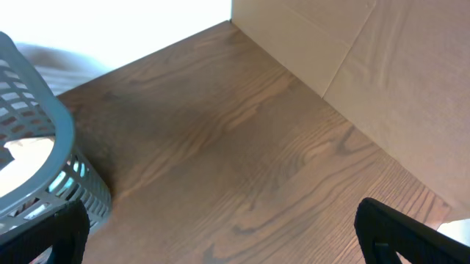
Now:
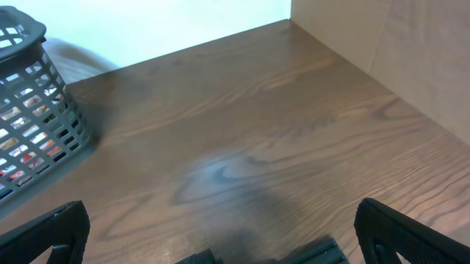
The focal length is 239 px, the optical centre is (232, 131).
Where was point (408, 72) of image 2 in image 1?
[364, 108]
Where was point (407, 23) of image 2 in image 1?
[368, 67]
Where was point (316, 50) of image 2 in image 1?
[268, 67]
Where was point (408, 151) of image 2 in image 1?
[371, 188]
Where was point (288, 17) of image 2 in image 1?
[229, 18]
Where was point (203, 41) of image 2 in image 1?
[134, 58]
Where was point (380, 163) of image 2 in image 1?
[352, 206]
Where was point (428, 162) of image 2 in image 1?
[386, 197]
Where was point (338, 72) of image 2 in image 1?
[296, 97]
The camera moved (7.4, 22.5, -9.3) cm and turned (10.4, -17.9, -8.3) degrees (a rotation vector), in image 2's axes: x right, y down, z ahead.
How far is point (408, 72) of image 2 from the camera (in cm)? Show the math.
Same point in image 1: (364, 108)
Lens distortion: small
Corrected for the turn = (364, 108) rotated by (-10.4, 17.9, 8.3) degrees = (487, 183)
Shift in y = 183 - 72 = 111 px
Pixels from centre = 183 - 131 = 52 px
Depth = (focal length × move down - pixels from centre × move ahead) / shift = (239 × 22.5 - 52 × (-9.3)) / 111 = (5377.5 - (-483.6)) / 111 = 5861.1 / 111 = 52.8 cm
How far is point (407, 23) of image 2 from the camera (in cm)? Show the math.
Same point in image 1: (368, 67)
Lens distortion: small
Corrected for the turn = (368, 67) rotated by (-10.4, 17.9, 8.3) degrees = (494, 132)
Shift in y = 132 - 23 = 109 px
Pixels from centre = 132 - 131 = 1 px
Depth = (focal length × move down - pixels from centre × move ahead) / shift = (239 × 22.5 - 1 × (-9.3)) / 109 = (5377.5 - (-9.3)) / 109 = 5386.8 / 109 = 49.4 cm
